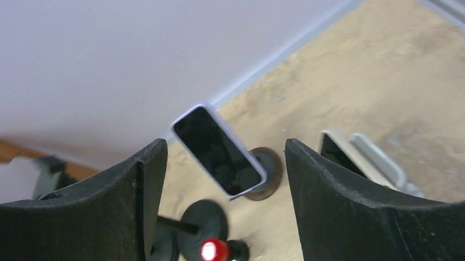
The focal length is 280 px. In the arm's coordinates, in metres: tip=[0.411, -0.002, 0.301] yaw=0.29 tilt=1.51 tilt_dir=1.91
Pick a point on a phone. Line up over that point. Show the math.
Phone: pixel (200, 130)
Spot straight below the gripper: (377, 231)
Offset right in the picture ≈ -0.157 m
Offset up in the picture ≈ 0.130 m
Picture right, in the arm's axes = (cos(yaw), sin(yaw)) = (cos(0.29), sin(0.29)) = (0.958, 0.286)
Picture up, in the arm's axes = (-sin(yaw), cos(yaw)) = (-0.286, 0.958)
Move = offset right × picture right + offset up × picture up = -0.157 × (0.958, 0.286) + 0.130 × (-0.286, 0.958) = (-0.188, 0.080) m
New position = tip + move = (0.411, -0.002) + (-0.188, 0.080) = (0.223, 0.078) m
Distance to move = √((-0.188)² + 0.080²) = 0.204 m
Already lined up (within 0.02 m)? 0.204 ≥ 0.02, so no
